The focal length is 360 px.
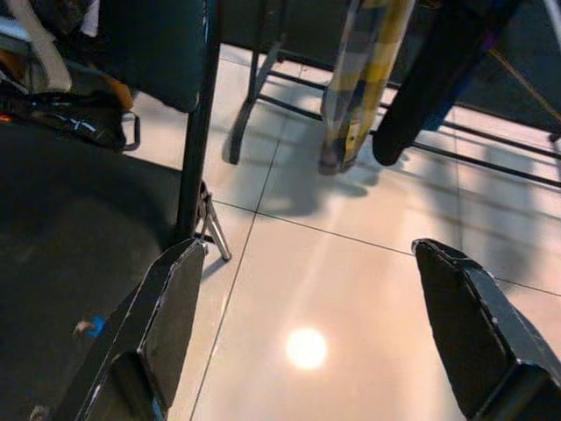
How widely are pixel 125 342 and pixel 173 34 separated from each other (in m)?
0.320

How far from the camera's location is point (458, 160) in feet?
3.567

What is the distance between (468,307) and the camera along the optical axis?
79 mm

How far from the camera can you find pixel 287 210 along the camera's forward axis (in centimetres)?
90.1

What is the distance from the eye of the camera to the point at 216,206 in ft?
2.870

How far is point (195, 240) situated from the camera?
105 mm

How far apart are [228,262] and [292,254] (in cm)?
15.1

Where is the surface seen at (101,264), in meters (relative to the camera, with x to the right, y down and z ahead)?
(-0.211, 0.065, 0.409)

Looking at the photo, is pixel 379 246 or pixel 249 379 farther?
pixel 379 246

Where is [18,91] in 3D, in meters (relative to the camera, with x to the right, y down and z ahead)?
(-0.641, -0.283, 0.856)

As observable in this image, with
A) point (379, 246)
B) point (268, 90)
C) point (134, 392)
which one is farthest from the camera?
point (268, 90)

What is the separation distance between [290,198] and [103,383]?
2.821ft

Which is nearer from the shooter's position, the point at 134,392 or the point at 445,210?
the point at 134,392

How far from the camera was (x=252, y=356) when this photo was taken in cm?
71.8

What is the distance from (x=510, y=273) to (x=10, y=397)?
100.0 centimetres

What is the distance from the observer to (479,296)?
7.7cm

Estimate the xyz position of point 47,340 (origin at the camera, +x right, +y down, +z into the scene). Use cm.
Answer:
(-23.9, 13.5, 35.8)

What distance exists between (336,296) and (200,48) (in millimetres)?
629

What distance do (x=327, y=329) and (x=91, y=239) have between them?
523mm

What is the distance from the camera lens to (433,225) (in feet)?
3.077

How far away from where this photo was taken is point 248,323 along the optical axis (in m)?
0.749

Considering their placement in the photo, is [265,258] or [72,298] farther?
[265,258]

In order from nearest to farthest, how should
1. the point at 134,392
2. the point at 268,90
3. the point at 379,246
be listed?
the point at 134,392, the point at 379,246, the point at 268,90
